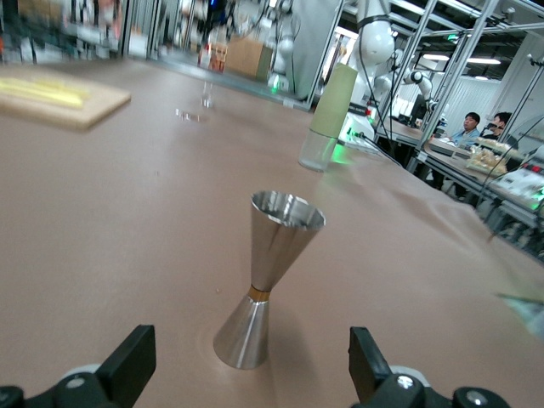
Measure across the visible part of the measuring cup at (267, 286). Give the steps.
True size ~ 12.5 cm
Opposite edges: (246, 369), (292, 194)
Size in pixels = sqrt((292 - 246)**2 + (369 - 194)**2) = 181 px
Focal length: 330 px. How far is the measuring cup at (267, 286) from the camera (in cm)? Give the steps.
Distance from the camera = focal length * true size / size in pixels = 330 * 12.5 / 181 = 22.8 cm
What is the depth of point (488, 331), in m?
0.36
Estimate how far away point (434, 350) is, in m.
0.30
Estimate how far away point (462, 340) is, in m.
0.33
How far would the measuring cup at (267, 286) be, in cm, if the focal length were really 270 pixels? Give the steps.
Distance from the camera = focal length * true size / size in pixels = 270 * 12.5 / 181 = 18.6 cm
